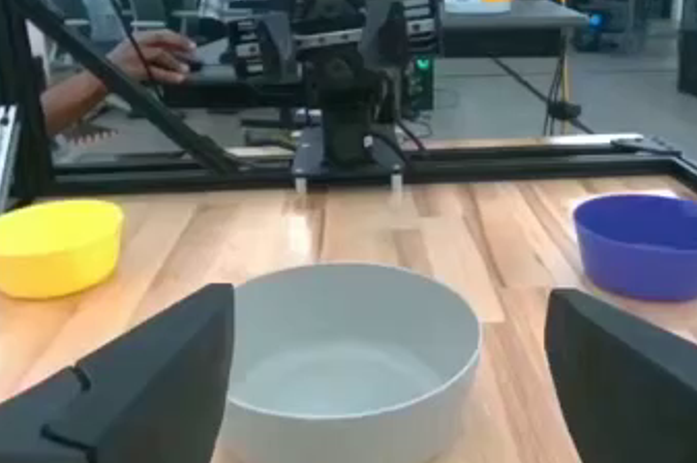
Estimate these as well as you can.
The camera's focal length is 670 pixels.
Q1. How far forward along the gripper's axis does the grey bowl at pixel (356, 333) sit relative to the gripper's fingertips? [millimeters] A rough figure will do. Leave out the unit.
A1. 280

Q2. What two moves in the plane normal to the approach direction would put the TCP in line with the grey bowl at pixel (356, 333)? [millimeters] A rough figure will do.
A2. left 1 and down 180

